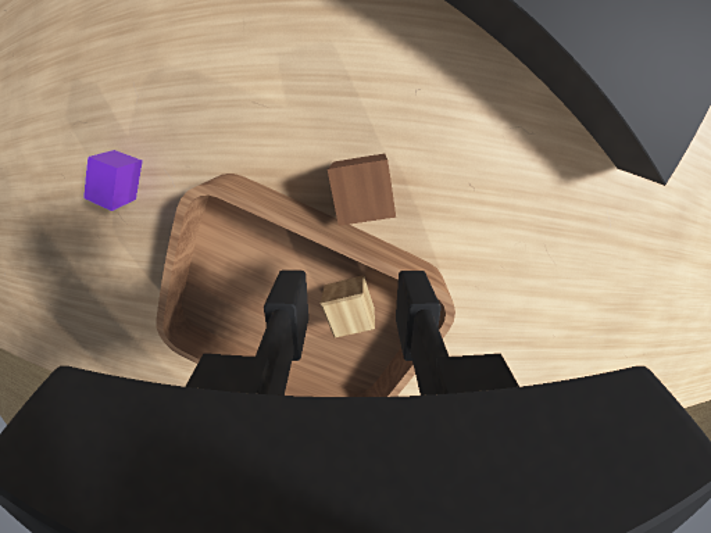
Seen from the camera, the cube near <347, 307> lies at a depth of 17.1 cm.
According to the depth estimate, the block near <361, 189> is 14.5 cm from the camera.
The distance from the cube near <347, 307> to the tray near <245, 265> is 6.6 cm.
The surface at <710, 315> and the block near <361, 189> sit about 36.0 cm from each other.
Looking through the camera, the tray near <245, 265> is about 18.9 cm away.
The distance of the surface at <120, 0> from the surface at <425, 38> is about 18.2 cm.
